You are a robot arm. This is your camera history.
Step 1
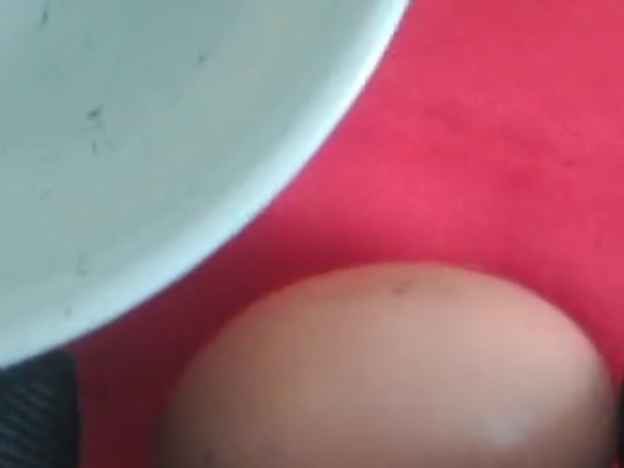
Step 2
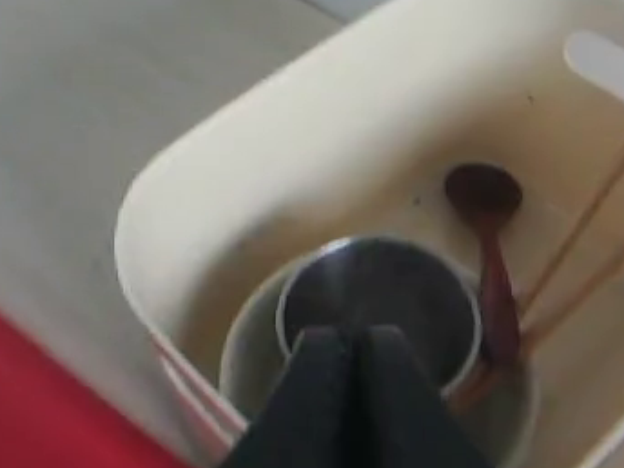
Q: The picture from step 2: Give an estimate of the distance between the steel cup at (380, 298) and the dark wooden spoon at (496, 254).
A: 3.2 inches
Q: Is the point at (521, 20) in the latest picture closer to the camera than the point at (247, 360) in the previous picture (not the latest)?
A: no
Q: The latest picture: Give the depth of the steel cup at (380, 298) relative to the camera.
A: 16.1 inches
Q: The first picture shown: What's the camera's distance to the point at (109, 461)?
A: 5.3 inches
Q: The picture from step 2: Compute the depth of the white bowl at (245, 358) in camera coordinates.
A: 14.7 inches
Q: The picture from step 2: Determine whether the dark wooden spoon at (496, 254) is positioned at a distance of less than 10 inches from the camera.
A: no
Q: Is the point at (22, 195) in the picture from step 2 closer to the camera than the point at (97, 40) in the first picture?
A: no
